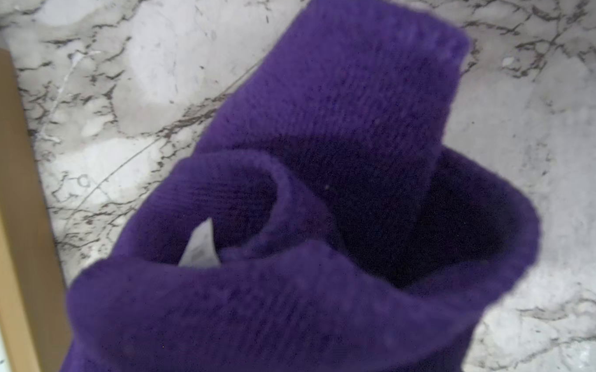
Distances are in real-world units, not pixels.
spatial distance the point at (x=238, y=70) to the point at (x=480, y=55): 10cm
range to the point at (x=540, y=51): 12cm
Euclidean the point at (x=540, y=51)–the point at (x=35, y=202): 22cm
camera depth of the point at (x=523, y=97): 12cm
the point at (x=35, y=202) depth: 13cm
